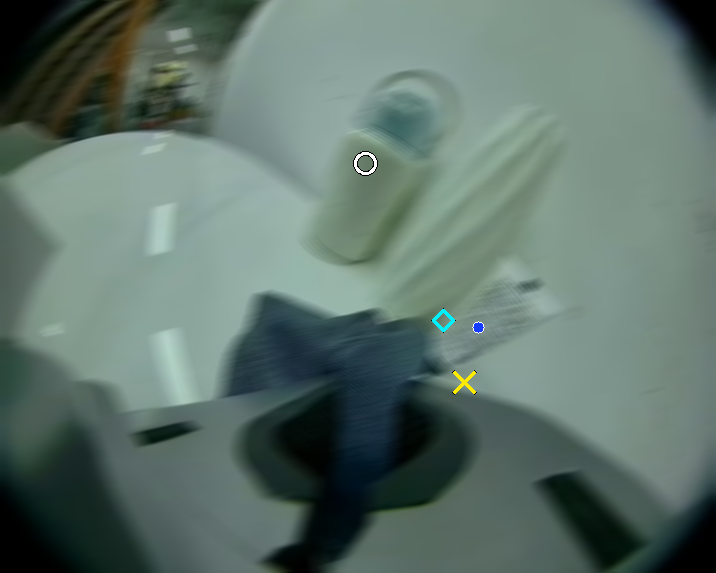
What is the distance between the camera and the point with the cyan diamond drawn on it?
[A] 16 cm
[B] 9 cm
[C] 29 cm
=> [A] 16 cm
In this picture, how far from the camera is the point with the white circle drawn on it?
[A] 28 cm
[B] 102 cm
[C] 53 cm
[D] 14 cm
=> [D] 14 cm
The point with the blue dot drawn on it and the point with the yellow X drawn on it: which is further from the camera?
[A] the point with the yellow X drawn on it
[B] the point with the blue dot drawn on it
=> [A] the point with the yellow X drawn on it
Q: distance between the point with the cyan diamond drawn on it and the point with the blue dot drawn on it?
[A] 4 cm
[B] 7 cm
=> [A] 4 cm
